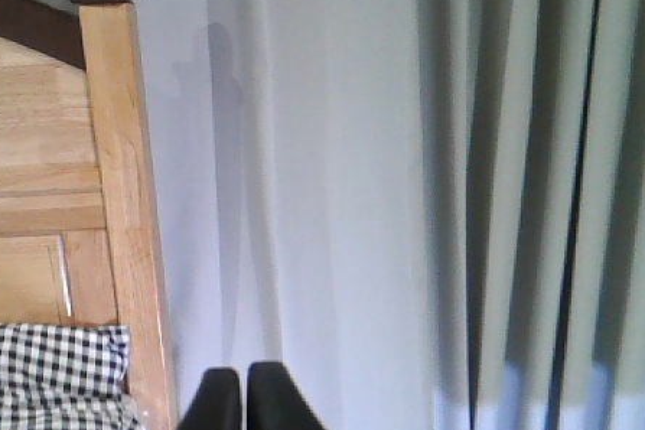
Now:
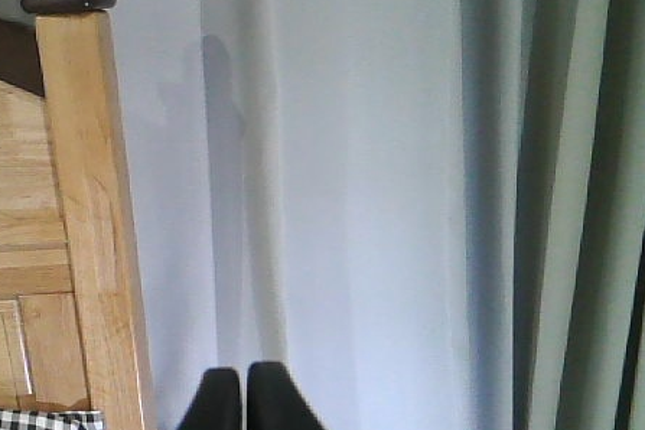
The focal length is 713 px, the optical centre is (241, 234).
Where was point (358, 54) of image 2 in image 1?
[335, 37]
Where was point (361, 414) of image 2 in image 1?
[339, 336]
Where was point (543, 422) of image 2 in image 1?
[493, 348]
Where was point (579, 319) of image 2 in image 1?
[524, 262]
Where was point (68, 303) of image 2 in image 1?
[101, 237]
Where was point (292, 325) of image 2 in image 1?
[281, 258]
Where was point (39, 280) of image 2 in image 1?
[78, 218]
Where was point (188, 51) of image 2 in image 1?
[197, 34]
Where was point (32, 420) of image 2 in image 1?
[72, 333]
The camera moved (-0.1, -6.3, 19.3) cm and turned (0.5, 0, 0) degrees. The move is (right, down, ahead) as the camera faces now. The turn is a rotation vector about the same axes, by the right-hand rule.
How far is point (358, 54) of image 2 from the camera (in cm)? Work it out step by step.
In image 1: (335, 37)
Lens distortion: small
Without the rotation = (335, 37) rotated by (-0.5, 0, 0) degrees = (335, 44)
Parallax in x = 335 - 358 = -23 px
Pixels from centre = 335 - 241 = 94 px
Depth = (focal length · move right - pixels from centre · move ahead) / parallax = (713 · (-0.1) - 94 · 19.3) / (-23) = (-71.3 - 1814.2) / (-23) = -1885.5 / (-23) = 82.0 cm
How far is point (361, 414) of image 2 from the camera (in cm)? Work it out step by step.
In image 1: (339, 336)
Lens distortion: small
Without the rotation = (339, 336) rotated by (-0.5, 0, 0) degrees = (339, 342)
Parallax in y = 342 - 414 = -72 px
Pixels from centre = 342 - 234 = 108 px
Depth = (focal length · move down - pixels from centre · move ahead) / parallax = (713 · (-6.3) - 108 · 19.3) / (-72) = (-4491.9 - 2084.4) / (-72) = -6576.3 / (-72) = 91.3 cm
